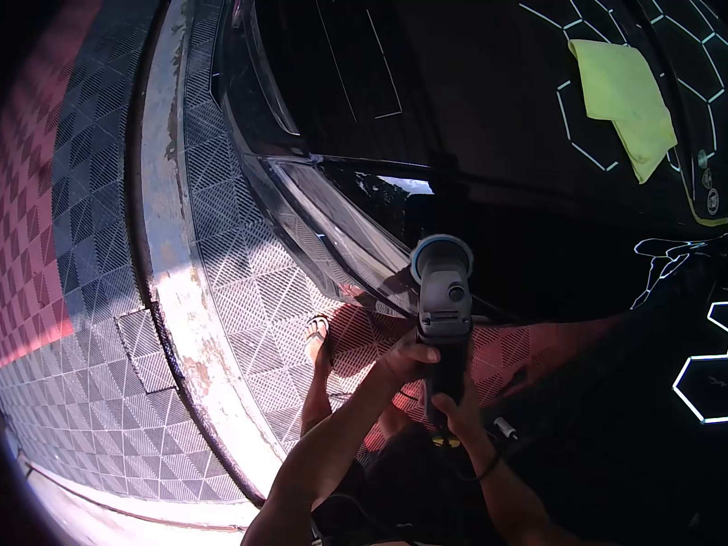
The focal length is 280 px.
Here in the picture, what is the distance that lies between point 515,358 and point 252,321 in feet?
4.222

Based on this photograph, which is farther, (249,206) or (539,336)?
(539,336)

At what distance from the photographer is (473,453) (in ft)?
1.141

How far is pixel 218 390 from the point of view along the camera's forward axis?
1.091 m

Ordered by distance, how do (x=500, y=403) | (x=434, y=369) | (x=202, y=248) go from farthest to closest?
(x=500, y=403), (x=202, y=248), (x=434, y=369)

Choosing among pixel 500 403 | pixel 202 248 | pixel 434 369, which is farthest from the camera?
pixel 500 403

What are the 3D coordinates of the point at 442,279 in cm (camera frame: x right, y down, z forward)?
(8.7, 0.7, 30.3)

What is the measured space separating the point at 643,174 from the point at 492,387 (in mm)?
1282

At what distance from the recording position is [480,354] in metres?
1.219

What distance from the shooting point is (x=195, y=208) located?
3.210 feet

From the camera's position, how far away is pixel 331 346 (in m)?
1.099

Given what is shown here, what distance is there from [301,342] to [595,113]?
1137mm

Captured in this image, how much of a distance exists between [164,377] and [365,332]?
102.0 cm

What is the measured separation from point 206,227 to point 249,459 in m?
1.163

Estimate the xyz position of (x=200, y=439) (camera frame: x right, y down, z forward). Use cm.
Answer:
(-90.5, 85.9, 109.8)

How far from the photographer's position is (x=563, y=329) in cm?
135.0

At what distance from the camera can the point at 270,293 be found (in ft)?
3.514

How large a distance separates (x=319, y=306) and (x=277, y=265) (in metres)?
0.230

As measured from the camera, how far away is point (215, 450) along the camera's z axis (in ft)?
3.824

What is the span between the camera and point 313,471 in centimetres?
30.2

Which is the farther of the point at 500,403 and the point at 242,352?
the point at 500,403

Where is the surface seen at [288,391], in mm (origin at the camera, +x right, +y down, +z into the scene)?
(-344, 514, 1120)

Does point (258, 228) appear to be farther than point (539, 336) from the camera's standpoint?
No
